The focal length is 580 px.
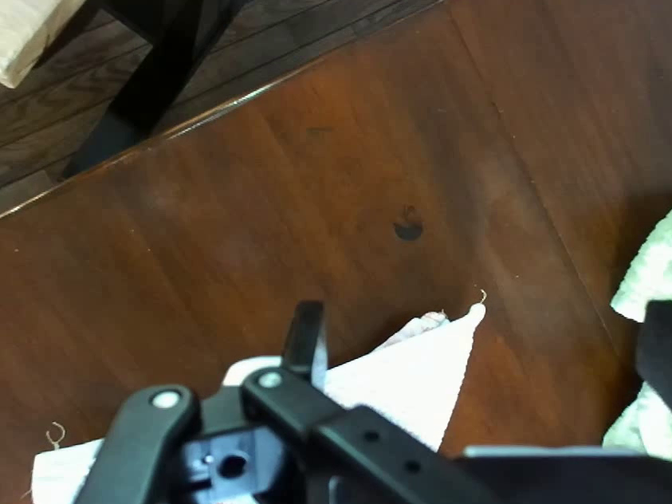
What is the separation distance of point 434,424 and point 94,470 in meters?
0.28

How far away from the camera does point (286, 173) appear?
35.1 cm

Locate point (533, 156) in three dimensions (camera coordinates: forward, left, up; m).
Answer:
(0.399, -0.137, 0.066)

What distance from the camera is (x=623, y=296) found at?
1.310 ft

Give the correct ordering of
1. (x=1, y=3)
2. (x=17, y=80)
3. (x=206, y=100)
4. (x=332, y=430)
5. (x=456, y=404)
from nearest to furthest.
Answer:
(x=332, y=430)
(x=1, y=3)
(x=17, y=80)
(x=456, y=404)
(x=206, y=100)

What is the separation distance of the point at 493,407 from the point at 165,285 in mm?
226

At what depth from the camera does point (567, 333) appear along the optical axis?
405mm

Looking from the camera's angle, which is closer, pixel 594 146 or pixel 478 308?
pixel 478 308

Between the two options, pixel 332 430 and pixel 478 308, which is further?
pixel 478 308

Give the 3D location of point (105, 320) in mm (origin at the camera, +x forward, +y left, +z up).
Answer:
(323, 123, -37)

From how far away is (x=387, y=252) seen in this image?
1.208ft

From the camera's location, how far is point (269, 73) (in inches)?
45.28

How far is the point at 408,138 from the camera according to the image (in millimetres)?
372

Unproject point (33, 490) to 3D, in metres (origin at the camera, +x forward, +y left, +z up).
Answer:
(0.312, 0.156, -0.123)

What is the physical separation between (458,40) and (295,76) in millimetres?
115

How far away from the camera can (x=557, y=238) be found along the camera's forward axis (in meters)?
0.40

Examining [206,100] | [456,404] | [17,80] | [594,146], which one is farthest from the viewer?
[206,100]

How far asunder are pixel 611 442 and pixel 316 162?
0.29 m

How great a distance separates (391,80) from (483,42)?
0.07 metres

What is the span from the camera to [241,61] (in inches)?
44.71

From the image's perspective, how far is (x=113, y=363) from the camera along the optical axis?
0.32 meters

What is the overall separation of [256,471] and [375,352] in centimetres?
23.8

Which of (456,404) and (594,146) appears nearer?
(456,404)
